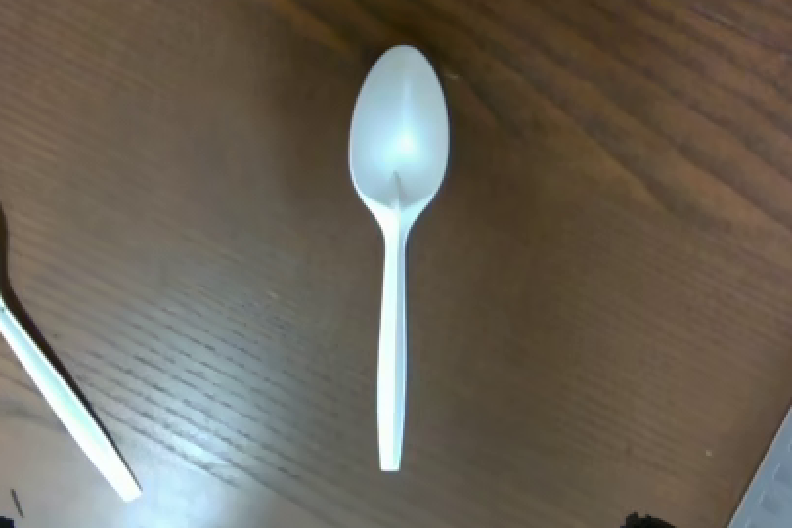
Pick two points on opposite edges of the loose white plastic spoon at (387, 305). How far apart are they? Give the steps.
Actual span ≈ 16.1 cm
Endpoints: (377, 450), (406, 46)
Span in pixels = √((406 - 377)² + (450 - 46)²) = 405 px
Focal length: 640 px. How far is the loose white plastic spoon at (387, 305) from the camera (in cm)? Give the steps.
Distance from the camera = focal length · actual span / span in pixels = 640 · 16.1 / 405 = 25.4 cm
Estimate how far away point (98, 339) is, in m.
0.263
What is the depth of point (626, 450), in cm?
27.4
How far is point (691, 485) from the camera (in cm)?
27.8
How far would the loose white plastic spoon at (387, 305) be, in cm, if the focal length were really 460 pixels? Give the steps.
Distance from the camera = focal length · actual span / span in pixels = 460 · 16.1 / 405 = 18.3 cm
